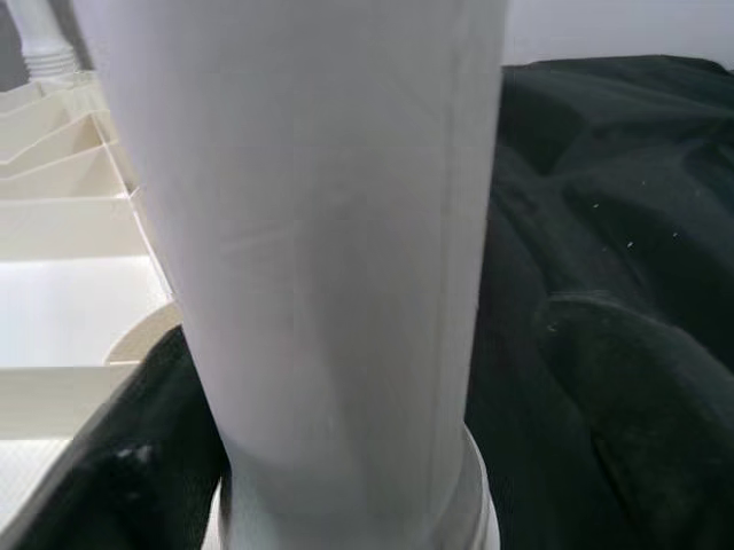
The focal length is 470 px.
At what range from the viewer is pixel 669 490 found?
61 mm

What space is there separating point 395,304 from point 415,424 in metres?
0.02

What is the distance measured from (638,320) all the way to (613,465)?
2.3 centimetres

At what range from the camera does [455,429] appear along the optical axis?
0.229 ft

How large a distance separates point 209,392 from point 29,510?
0.074 ft

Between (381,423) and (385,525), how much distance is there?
2.0cm

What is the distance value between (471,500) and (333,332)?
0.04 m

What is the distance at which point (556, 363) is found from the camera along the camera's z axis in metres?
0.08

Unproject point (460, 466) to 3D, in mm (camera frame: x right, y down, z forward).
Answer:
(15, 32, 74)

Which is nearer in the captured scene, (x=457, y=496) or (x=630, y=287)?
(x=457, y=496)

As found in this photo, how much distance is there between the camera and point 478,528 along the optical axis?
0.08m

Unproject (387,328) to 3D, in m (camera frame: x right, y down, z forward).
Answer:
(0.002, 0.007, 0.053)

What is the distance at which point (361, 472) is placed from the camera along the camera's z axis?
0.200 feet

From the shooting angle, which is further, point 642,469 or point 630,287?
point 630,287

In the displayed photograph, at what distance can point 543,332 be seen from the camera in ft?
0.29

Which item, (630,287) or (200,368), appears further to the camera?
(630,287)

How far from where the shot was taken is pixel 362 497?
6.3cm

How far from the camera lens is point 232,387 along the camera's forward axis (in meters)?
0.06

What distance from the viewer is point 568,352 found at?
0.08 m

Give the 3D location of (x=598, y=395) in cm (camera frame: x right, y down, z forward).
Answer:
(3.7, 2.0, 7.5)

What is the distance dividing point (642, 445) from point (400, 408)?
1.43 inches
